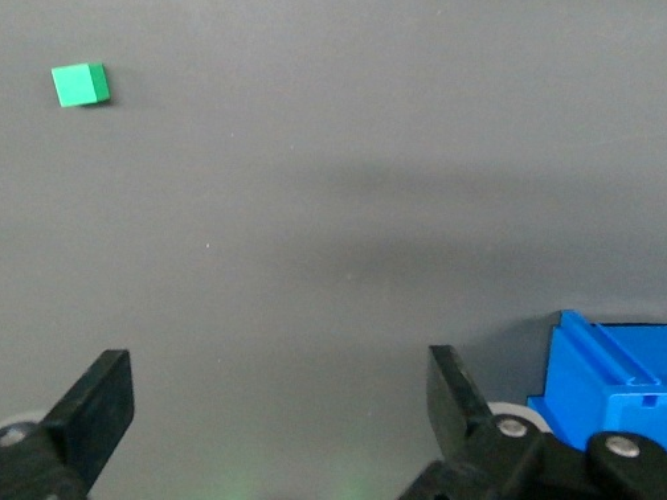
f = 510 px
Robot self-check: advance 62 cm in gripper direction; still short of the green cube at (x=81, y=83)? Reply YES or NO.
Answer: NO
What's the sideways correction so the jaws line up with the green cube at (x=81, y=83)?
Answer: left by 21.2 cm
